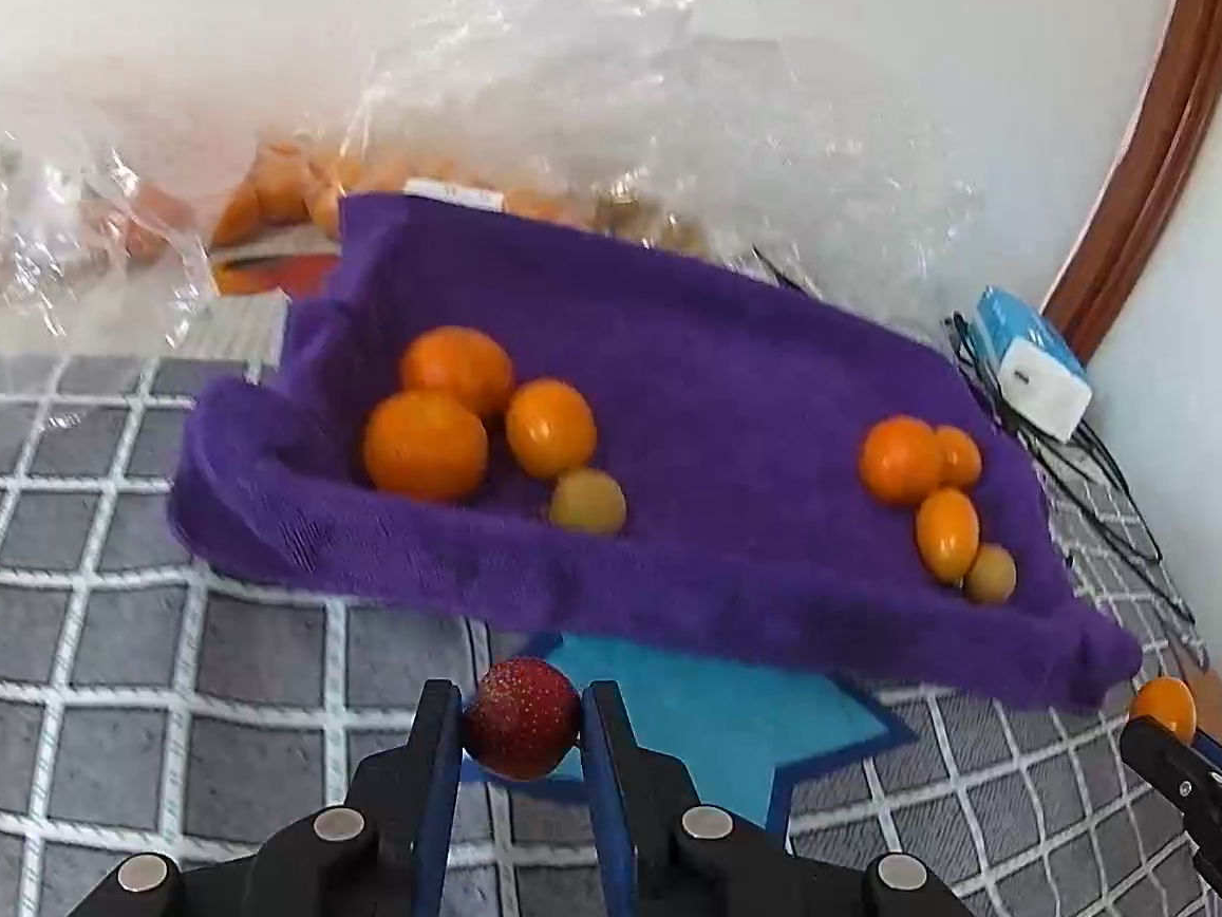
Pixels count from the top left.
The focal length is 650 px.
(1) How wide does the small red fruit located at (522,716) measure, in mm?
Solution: 21 millimeters
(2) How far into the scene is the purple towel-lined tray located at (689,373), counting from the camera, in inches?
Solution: 11.7 inches
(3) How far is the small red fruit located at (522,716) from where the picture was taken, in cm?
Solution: 11.5 centimeters
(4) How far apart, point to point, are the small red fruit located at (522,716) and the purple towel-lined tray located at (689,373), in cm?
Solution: 22.7 centimeters
